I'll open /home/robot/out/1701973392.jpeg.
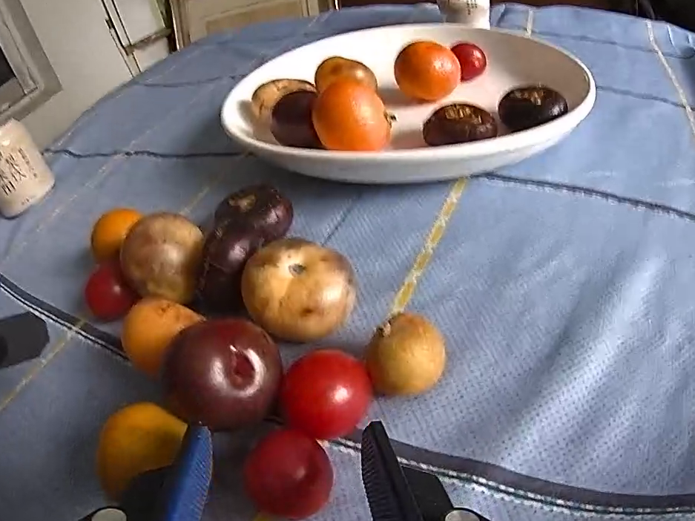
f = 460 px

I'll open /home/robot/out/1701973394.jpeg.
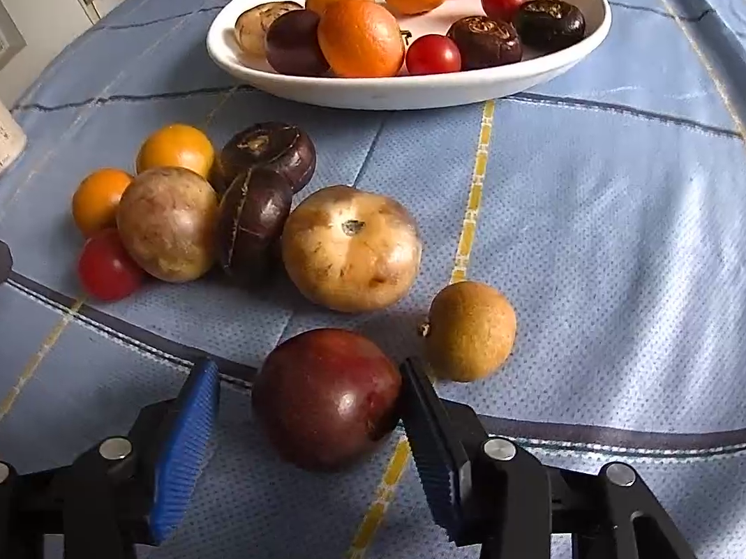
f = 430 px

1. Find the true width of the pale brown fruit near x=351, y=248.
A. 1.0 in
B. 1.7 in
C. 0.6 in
B
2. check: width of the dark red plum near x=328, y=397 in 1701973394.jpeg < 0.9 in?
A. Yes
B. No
B
